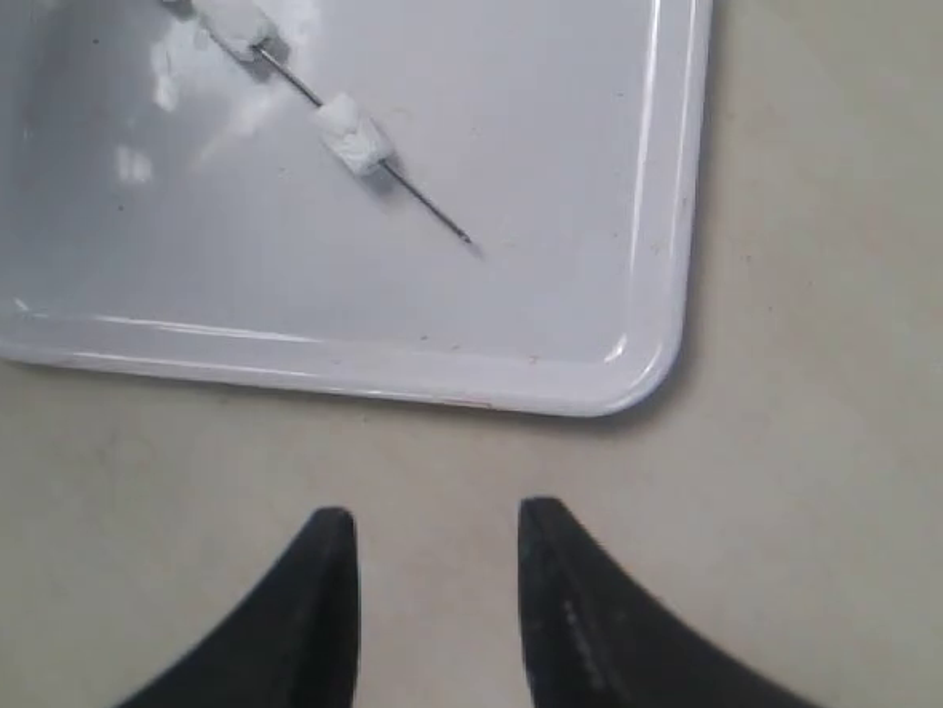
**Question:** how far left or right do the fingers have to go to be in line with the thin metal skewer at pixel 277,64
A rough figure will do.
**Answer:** Left by 54 mm.

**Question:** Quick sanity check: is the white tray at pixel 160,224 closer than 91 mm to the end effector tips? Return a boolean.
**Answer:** False

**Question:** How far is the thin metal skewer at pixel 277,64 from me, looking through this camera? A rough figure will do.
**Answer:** 286 mm.

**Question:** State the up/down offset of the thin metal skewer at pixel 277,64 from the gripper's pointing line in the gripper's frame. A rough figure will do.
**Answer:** Up by 71 mm.

